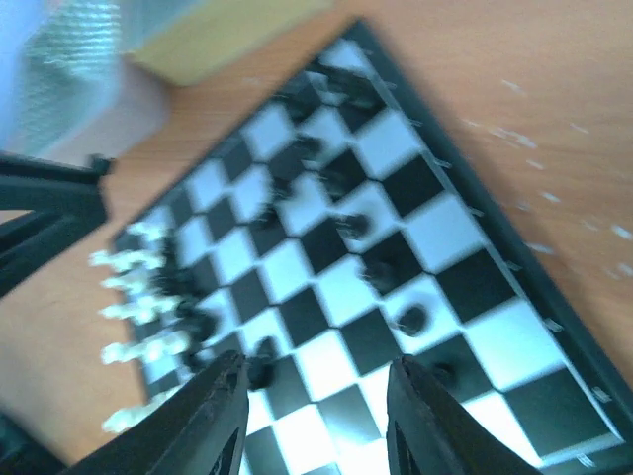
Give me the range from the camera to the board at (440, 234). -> 0.204 metres
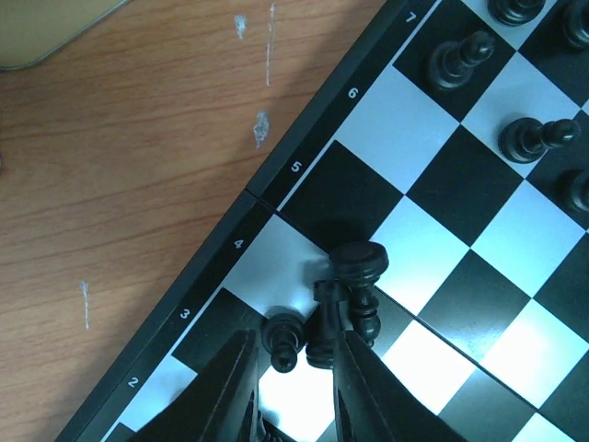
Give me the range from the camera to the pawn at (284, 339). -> 0.118 metres
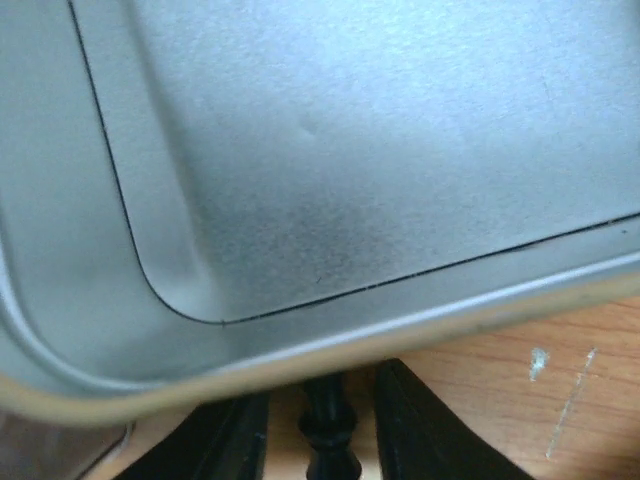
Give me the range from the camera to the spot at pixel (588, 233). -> 0.095 metres
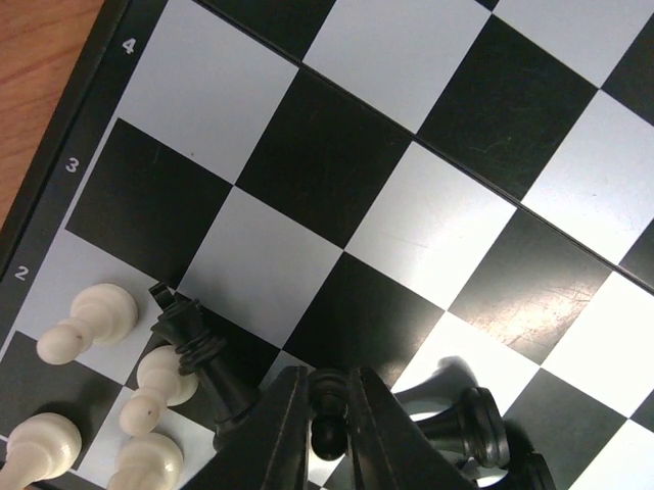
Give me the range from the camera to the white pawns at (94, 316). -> 0.094 metres
